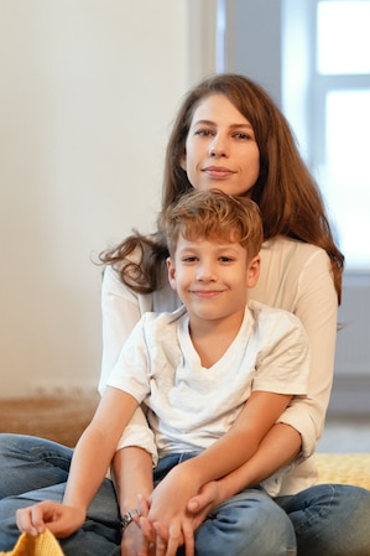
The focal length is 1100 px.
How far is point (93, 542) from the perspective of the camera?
1487mm

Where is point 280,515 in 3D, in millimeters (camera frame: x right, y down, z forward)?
(126, 314, 1452)

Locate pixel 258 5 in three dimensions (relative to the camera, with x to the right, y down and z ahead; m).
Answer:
(0.37, -1.38, 5.60)

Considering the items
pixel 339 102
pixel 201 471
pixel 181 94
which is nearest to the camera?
pixel 201 471

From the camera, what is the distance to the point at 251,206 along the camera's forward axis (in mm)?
1703

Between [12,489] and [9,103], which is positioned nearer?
[12,489]

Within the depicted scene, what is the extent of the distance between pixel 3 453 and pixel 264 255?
557 millimetres

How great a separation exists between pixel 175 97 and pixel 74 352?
1008mm

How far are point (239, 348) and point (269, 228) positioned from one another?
324 millimetres

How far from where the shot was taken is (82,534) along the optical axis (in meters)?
1.48

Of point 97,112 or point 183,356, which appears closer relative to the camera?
point 183,356

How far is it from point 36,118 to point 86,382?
993 millimetres

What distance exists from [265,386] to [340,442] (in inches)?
120

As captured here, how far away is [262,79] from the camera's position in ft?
18.4

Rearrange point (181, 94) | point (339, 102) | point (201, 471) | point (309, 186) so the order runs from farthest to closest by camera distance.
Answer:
point (339, 102) > point (181, 94) > point (309, 186) > point (201, 471)

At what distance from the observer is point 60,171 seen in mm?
4090

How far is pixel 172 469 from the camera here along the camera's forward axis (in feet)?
4.90

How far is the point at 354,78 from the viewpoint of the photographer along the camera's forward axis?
232 inches

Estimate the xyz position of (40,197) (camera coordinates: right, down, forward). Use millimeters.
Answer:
(-537, -298, 4100)

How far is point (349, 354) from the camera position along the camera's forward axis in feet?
18.2

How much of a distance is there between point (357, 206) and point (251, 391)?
14.6ft

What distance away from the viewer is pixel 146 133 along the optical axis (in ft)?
13.2

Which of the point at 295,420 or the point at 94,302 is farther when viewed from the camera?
the point at 94,302
